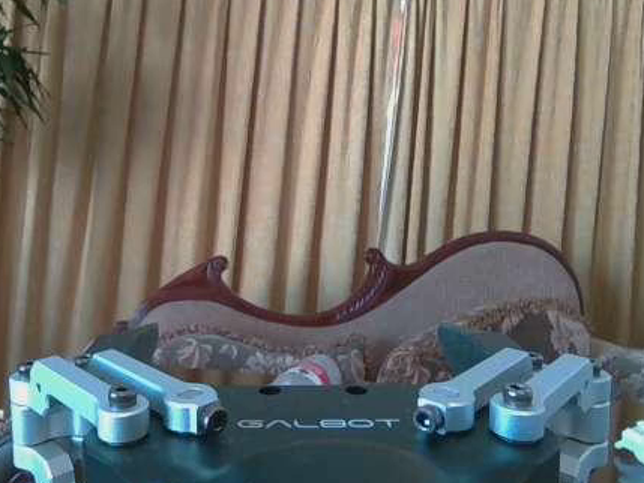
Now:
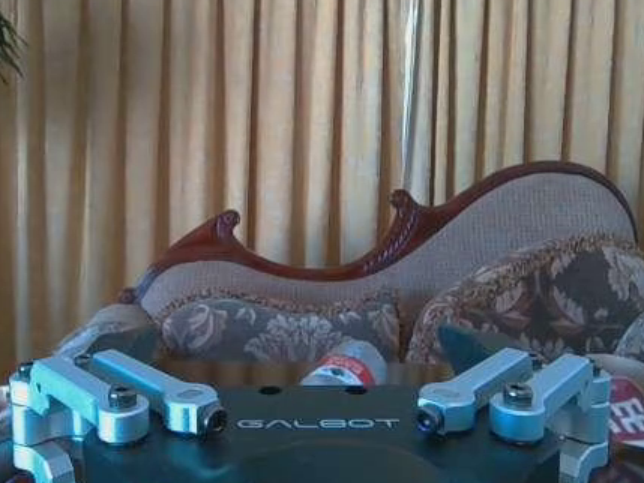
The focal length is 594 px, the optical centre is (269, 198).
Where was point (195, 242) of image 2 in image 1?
[186, 282]
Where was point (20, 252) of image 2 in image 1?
[20, 282]
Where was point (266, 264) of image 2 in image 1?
[249, 307]
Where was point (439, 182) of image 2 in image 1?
[411, 244]
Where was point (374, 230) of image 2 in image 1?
[349, 283]
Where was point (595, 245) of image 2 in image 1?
[540, 308]
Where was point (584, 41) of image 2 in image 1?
[546, 126]
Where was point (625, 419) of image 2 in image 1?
hidden
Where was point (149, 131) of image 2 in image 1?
[150, 179]
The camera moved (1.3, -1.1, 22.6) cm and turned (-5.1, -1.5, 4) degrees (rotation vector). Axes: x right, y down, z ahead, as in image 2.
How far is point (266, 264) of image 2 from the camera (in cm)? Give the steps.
In image 1: (249, 307)
Lens distortion: small
Corrected for the turn = (249, 307) rotated by (5.1, 1.5, -4) degrees = (270, 254)
Disparity in y = 254 − 264 = -10 px
Pixels from centre = 254 − 198 = 56 px
Depth = (focal length × move down − pixels from centre × move ahead) / disparity = (594 × (-1.1) − 56 × 22.6) / (-10) = (-653.4 − 1265.6) / (-10) = -1919 / (-10) = 191.9 cm
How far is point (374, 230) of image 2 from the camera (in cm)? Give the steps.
In image 1: (349, 283)
Lens distortion: small
Corrected for the turn = (349, 283) rotated by (5.1, 1.5, -4) degrees = (368, 224)
Disparity in x = 368 − 374 = -6 px, too small to triangulate
Estimated depth ≈ 245.2 cm
